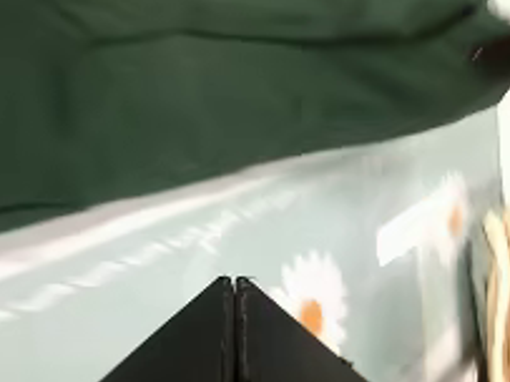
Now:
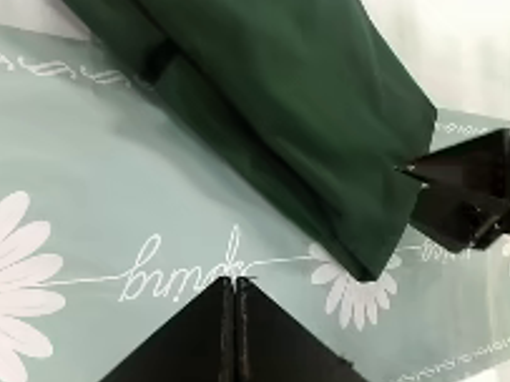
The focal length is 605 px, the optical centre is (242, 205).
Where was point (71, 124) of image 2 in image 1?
[13, 373]
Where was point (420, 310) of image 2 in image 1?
[369, 343]
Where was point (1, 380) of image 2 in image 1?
out of view
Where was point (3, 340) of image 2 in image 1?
out of view
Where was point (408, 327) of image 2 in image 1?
[359, 365]
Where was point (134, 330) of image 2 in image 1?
out of view
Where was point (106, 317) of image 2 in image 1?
out of view
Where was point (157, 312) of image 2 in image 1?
out of view
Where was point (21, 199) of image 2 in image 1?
out of view
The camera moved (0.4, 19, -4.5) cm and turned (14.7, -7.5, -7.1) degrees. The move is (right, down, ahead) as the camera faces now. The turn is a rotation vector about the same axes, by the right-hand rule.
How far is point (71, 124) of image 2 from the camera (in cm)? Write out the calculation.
Same point in image 1: (13, 373)
Lens distortion: small
Without the rotation = (13, 373) rotated by (-14.7, 7.5, 7.1) degrees = (51, 517)
Shift in y = 517 − 124 = 393 px
Pixels from centre = 517 − 205 = 312 px
Depth = (focal length × move down − pixels from centre × move ahead) / shift = (605 × 19 − 312 × (-4.5)) / 393 = (11495 − (-1404)) / 393 = 12899 / 393 = 32.8 cm
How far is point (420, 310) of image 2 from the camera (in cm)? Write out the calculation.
Same point in image 1: (369, 343)
Lens distortion: small
Without the rotation = (369, 343) rotated by (-14.7, 7.5, 7.1) degrees = (442, 553)
Shift in y = 553 − 310 = 243 px
Pixels from centre = 553 − 205 = 348 px
Depth = (focal length × move down − pixels from centre × move ahead) / shift = (605 × 19 − 348 × (-4.5)) / 243 = (11495 − (-1566)) / 243 = 13061 / 243 = 53.7 cm
